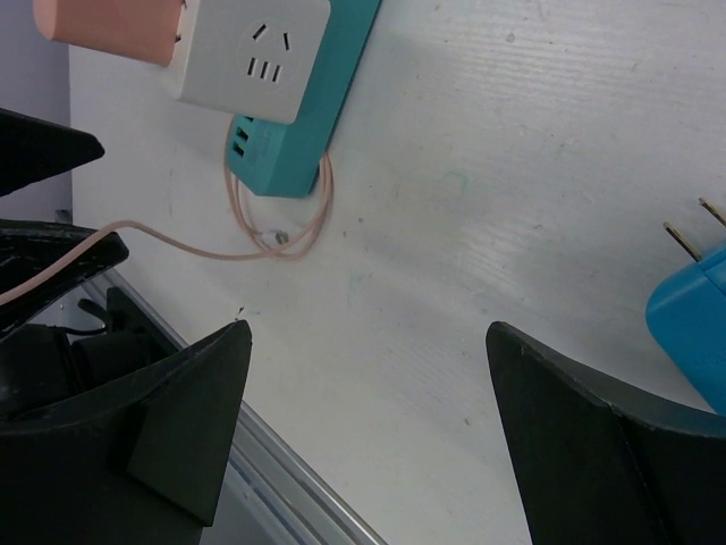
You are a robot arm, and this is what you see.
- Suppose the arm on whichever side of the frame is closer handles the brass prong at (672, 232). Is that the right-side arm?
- yes
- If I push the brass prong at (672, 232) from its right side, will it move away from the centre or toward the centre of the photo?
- toward the centre
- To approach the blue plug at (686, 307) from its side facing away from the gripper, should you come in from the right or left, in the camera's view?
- right
